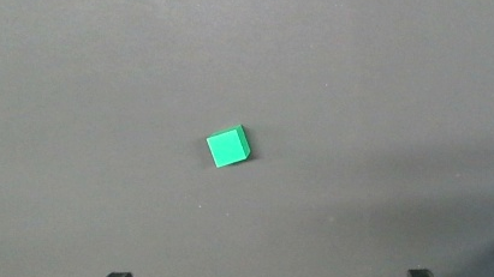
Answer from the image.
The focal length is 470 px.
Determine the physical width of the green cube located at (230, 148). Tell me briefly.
Looks like 4.1 cm.
